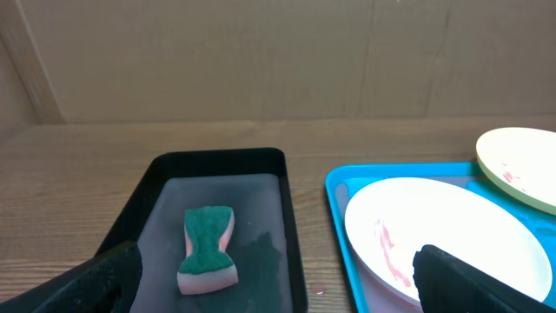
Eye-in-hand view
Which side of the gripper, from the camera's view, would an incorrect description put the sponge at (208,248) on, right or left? Right
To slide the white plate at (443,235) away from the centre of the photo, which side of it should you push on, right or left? Left
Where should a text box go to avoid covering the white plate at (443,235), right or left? Left
